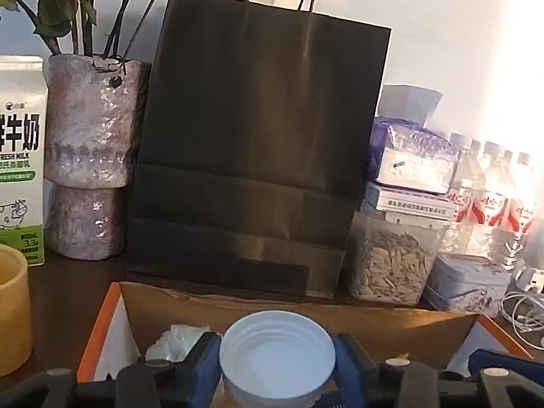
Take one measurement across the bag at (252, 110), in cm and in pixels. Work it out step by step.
Real span ≈ 24.9 cm
Edges: (148, 92), (369, 131)
Span in the image = √((369 - 148)² + (131 - 92)²) = 224 px
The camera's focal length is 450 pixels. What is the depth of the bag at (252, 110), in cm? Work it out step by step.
Distance from the camera = focal length · real span / span in the image = 450 · 24.9 / 224 = 50.0 cm
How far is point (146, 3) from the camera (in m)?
0.502
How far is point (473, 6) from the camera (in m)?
0.563
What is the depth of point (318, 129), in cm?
49.3
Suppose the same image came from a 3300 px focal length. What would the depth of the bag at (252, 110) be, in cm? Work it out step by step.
Distance from the camera = focal length · real span / span in the image = 3300 · 24.9 / 224 = 366.8 cm
